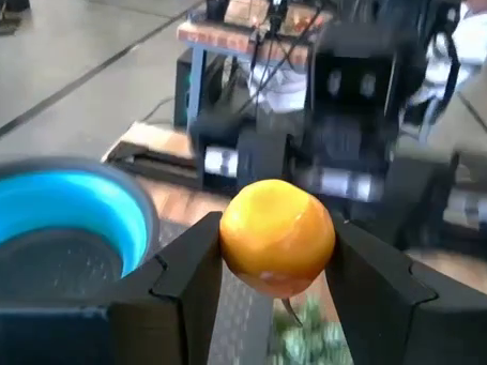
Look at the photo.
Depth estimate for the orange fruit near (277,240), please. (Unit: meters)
0.086 m.
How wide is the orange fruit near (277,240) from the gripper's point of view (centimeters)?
3.0 cm.
